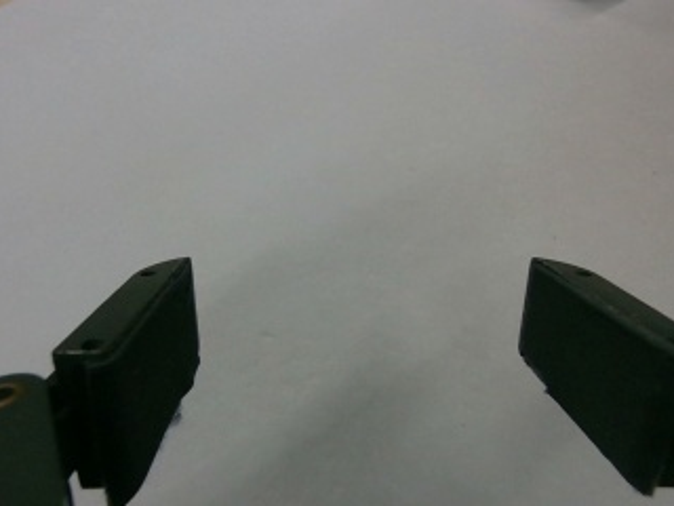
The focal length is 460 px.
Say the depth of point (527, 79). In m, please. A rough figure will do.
Close to 0.20 metres.
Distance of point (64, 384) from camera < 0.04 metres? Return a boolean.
False
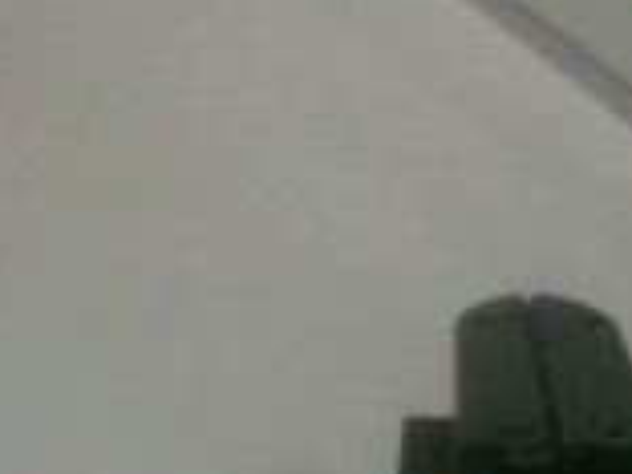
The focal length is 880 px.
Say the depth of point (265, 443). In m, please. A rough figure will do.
Close to 0.16 metres.
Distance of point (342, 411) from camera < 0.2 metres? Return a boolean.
True
